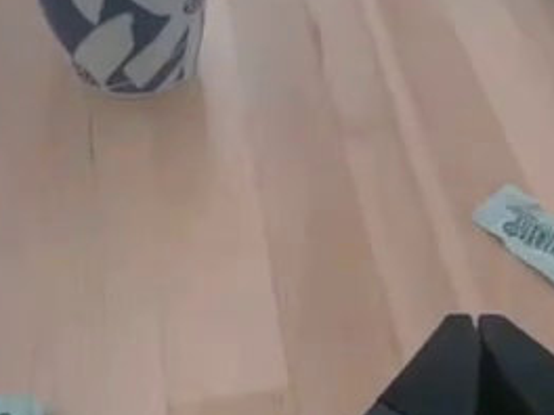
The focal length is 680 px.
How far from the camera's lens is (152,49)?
1.125 ft

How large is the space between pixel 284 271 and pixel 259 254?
0.56 inches

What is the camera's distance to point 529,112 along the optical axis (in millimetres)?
387

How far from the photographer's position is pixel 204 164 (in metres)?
0.343

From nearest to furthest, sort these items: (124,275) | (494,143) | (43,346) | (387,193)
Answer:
1. (43,346)
2. (124,275)
3. (387,193)
4. (494,143)

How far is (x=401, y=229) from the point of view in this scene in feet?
1.062

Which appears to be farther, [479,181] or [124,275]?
[479,181]

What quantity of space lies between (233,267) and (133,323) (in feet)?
0.158

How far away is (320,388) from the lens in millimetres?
268

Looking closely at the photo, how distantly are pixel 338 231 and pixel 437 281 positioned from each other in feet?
0.171

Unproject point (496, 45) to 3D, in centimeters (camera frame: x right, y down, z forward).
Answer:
(14.2, -10.5, 42.7)

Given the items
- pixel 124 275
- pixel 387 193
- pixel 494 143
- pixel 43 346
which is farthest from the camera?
pixel 494 143

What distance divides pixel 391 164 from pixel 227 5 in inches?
6.04

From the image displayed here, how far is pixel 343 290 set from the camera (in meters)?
0.299

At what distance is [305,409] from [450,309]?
81mm

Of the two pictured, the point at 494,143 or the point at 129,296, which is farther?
the point at 494,143

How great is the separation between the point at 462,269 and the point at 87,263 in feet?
0.542

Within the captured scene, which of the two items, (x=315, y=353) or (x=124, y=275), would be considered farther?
(x=124, y=275)

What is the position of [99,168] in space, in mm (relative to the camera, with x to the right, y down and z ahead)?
(-80, -17, 337)

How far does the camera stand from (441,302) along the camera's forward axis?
11.68 inches

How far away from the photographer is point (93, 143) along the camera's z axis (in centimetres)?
34.8

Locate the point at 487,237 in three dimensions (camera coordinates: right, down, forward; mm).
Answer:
(104, 15, 323)

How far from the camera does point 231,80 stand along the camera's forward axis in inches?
15.17
